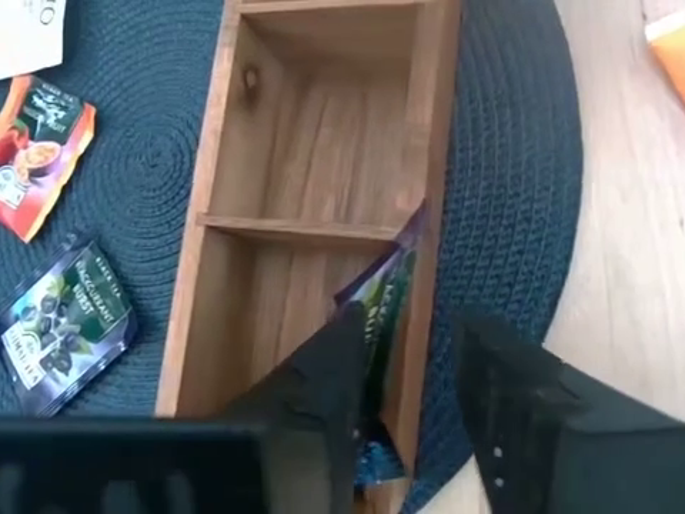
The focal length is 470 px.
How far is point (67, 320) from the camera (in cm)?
21.4
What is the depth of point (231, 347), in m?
0.173
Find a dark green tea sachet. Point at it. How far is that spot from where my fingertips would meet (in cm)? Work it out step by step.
Where the fingertips would meet: at (404, 332), depth ~ 10.9 cm
Dark green tea sachet: at (60, 329), depth ~ 21.5 cm
Forward = object depth - fingertip depth = 21.5 - 10.9 = 10.6 cm
Right of the fingertips ~ -15.0 cm
Down from the fingertips ~ 1.7 cm
Distance = sqrt(forward**2 + right**2 + down**2) = sqrt(10.6**2 + (-15.0)**2 + 1.7**2) = 18.4 cm
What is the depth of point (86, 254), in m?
0.220
